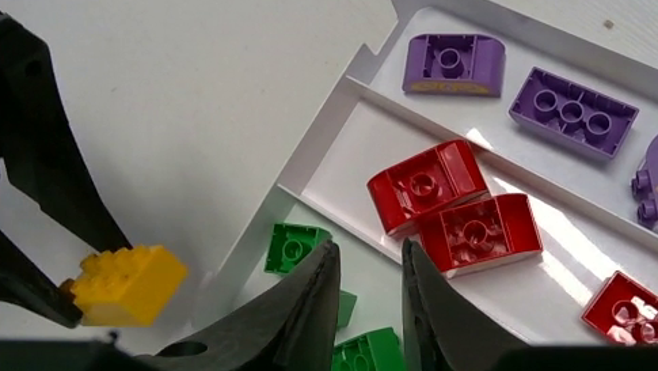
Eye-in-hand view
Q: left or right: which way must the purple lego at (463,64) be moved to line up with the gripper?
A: left
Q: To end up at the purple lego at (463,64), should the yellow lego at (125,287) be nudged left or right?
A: right
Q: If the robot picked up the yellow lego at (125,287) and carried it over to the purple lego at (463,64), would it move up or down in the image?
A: up
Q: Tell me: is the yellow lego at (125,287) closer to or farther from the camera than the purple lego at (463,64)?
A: closer
